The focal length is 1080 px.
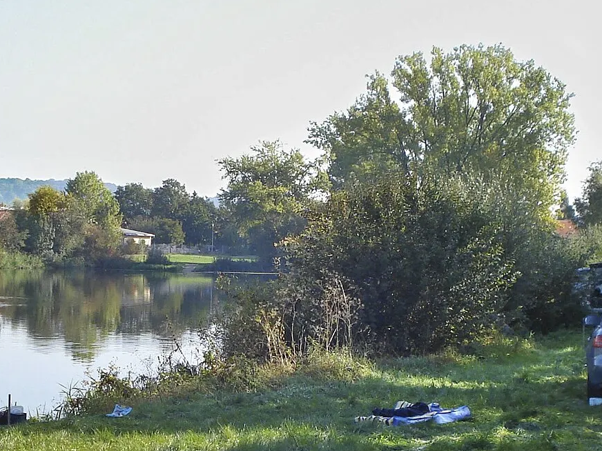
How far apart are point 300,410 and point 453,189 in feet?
42.3

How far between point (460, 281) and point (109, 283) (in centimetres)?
5254

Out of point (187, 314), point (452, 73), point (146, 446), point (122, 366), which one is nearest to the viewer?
point (146, 446)

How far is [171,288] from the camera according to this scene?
7064 cm

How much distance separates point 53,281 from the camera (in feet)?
226

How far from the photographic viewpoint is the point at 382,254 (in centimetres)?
2199

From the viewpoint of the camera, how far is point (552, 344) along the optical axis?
89.0 feet

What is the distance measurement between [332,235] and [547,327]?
39.5 feet

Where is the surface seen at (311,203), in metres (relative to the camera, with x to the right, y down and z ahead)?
(0.24, -0.49, 25.51)

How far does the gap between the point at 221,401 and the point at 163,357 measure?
18.8 ft

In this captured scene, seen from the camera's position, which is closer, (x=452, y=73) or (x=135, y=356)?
(x=135, y=356)

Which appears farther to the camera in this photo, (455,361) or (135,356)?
(135,356)

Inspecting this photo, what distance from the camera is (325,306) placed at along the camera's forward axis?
20.7 m

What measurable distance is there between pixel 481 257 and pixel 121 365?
9009 mm

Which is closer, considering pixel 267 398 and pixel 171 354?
pixel 267 398

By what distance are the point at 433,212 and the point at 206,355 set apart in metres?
6.17

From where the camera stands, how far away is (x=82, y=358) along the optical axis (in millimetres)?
28903

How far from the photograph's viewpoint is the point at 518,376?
17.9 metres

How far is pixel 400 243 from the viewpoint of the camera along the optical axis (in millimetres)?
22061

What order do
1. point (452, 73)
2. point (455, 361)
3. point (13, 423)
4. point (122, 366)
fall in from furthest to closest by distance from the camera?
point (452, 73) → point (122, 366) → point (455, 361) → point (13, 423)

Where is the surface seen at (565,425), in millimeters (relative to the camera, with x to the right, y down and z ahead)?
(3061, 2317, 12516)

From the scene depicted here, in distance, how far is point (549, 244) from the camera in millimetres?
33925

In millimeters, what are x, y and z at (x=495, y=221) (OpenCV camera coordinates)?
(4916, -84, 27857)
